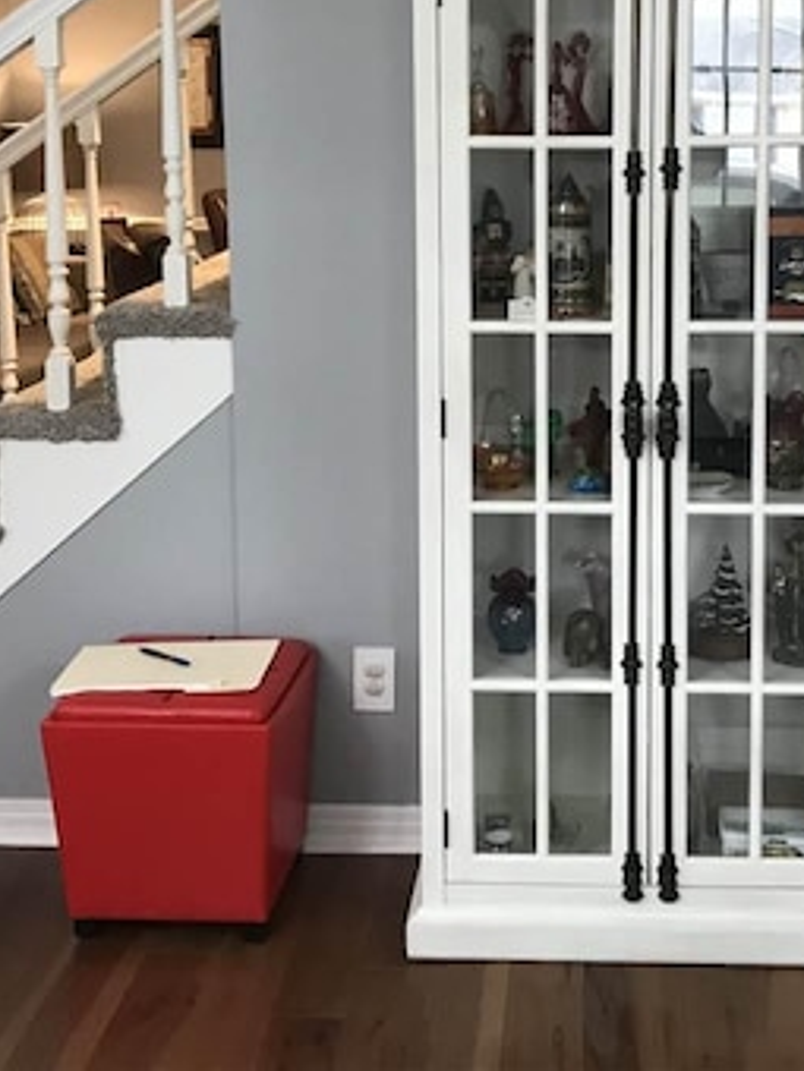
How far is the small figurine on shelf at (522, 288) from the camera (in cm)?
270.7
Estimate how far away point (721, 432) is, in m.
2.727
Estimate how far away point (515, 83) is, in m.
2.664
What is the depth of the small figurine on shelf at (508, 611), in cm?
280.9
